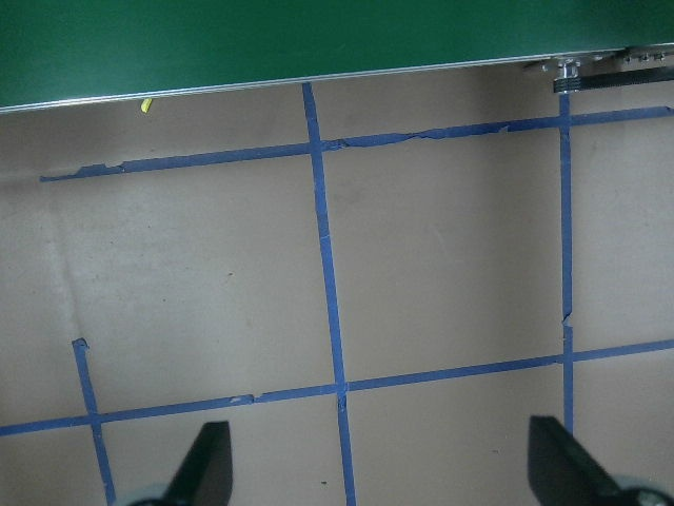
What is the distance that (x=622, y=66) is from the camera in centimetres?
43.1

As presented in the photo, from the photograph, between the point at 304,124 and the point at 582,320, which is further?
the point at 582,320

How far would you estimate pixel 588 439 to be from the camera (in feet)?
1.739

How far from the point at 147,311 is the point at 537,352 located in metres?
0.396

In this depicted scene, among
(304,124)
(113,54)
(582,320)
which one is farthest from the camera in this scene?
(582,320)

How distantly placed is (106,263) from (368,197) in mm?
255

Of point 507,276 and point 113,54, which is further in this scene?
point 507,276

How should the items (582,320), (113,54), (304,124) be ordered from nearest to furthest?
1. (113,54)
2. (304,124)
3. (582,320)

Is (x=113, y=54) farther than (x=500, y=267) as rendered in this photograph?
No

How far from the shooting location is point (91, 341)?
47.2 centimetres

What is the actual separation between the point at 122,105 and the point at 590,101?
436 millimetres

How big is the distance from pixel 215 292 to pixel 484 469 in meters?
0.345

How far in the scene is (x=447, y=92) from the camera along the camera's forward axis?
455mm

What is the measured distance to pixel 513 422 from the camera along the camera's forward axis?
520 mm

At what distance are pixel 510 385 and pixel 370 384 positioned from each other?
14.8cm

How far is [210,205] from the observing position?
0.457 metres

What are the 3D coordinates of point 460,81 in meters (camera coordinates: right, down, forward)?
(0.111, -0.159, 0.454)

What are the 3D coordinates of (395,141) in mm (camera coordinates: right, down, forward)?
(51, -104, 459)

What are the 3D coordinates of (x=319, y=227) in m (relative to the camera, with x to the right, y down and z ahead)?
(-0.021, -0.024, 0.468)

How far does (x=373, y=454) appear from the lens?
1.689 ft

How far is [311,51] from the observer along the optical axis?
0.371 meters

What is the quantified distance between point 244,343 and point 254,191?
0.150m

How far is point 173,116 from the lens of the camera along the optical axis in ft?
1.447
